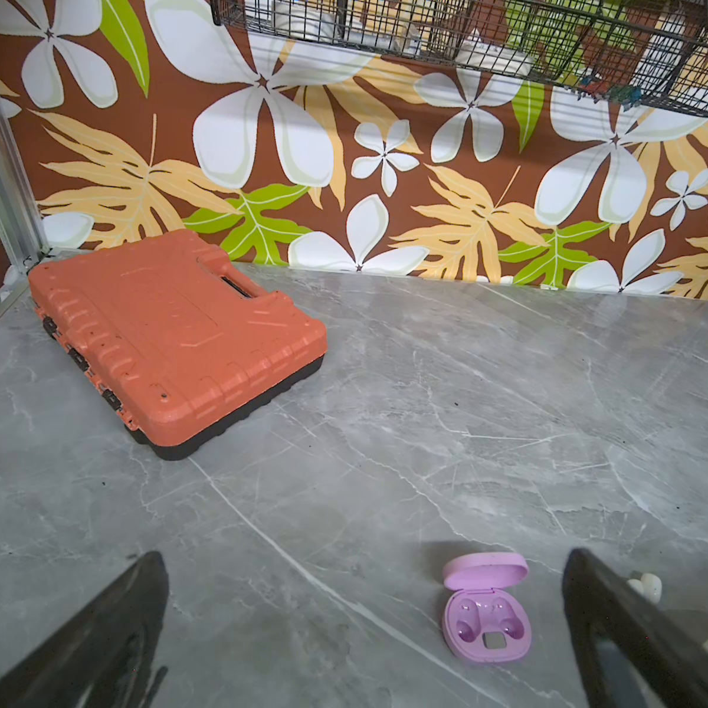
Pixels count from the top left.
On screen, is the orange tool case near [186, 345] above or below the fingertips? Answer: The orange tool case near [186, 345] appears above the fingertips in the image.
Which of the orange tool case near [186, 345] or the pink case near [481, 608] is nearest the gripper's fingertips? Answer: Closest is the pink case.
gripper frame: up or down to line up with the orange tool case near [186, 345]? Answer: You'd move down.
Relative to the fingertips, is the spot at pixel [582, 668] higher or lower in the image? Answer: In the image, the spot at pixel [582, 668] appears lower than the fingertips.
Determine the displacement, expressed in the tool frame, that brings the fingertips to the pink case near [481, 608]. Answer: You'd move 0.083 m to the right, 0.180 m down and 0.105 m forward.
